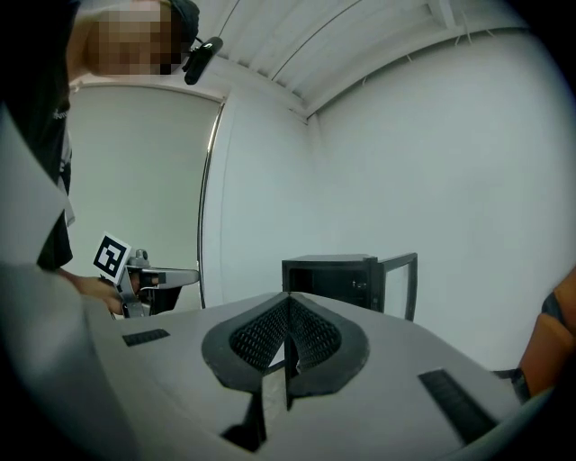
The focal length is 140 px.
**the spot at [296, 177] vs the spot at [391, 149], which is further away**
spot at [296, 177]

**I'd like to know how much farther the spot at [337, 140] is than the spot at [230, 207] from where the camera is. In millimetres, please. Roughly is fine. Number only.**
379

**Of the two, the spot at [242, 208] and the spot at [331, 155], which one is farther back?**
spot at [331, 155]

**I'd like to know the distance between the spot at [296, 177] and the spot at [331, 155]. In millimetres, please. Roughly is fine. Number only.**
486

